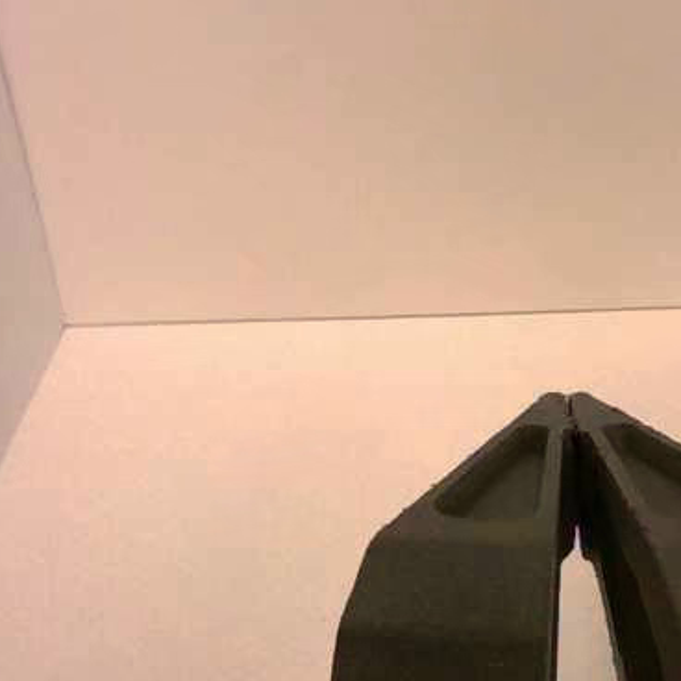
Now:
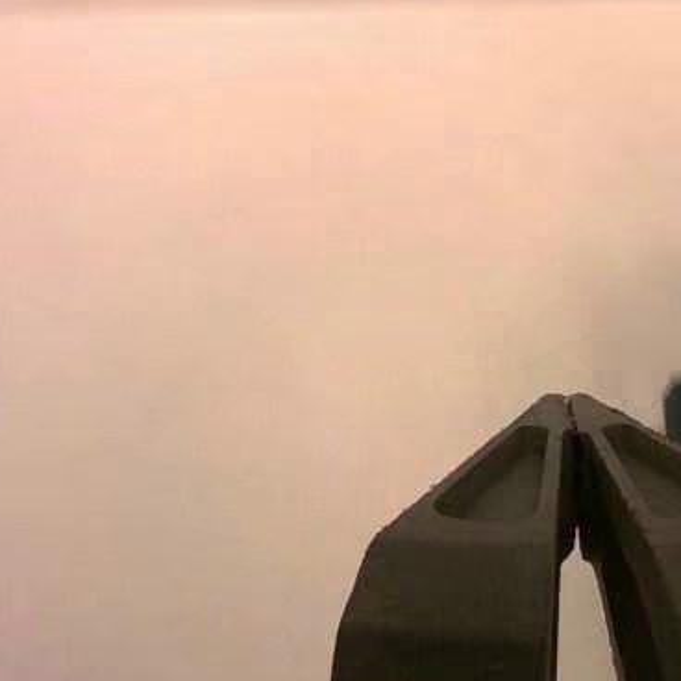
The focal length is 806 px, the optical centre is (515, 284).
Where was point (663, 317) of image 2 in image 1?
hidden
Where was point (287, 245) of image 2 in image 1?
[321, 523]
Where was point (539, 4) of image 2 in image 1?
[540, 320]
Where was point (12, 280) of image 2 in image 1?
[74, 553]
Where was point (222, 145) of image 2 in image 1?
[269, 436]
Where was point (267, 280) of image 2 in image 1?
[301, 554]
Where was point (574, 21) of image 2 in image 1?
[570, 333]
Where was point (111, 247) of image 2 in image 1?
[166, 523]
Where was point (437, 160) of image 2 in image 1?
[454, 448]
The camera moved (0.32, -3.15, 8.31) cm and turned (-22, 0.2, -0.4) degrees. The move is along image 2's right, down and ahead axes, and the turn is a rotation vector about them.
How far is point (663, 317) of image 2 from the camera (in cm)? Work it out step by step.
In image 1: hidden, so can't triangulate
Estimated depth ≈ 49.4 cm
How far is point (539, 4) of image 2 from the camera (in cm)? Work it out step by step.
In image 1: (540, 320)
Lens distortion: small
With the camera's turn undone = (540, 320) rotated by (22, -0.2, 0.4) degrees = (539, 0)
Parallax in y = 0 − 4 = -4 px, too small to triangulate
Estimated depth ≈ 63.8 cm
